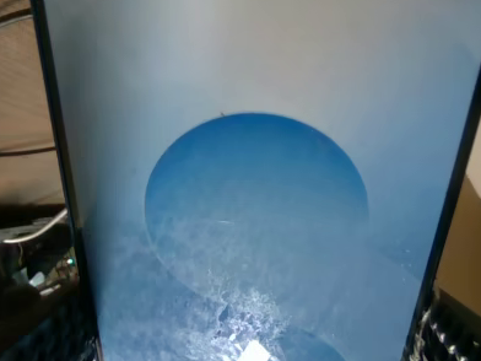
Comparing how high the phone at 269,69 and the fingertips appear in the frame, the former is higher.
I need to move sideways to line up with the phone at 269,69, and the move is 3 mm right.
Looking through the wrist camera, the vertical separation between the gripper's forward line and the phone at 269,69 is 57 mm up.
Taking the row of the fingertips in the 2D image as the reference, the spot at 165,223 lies above it.
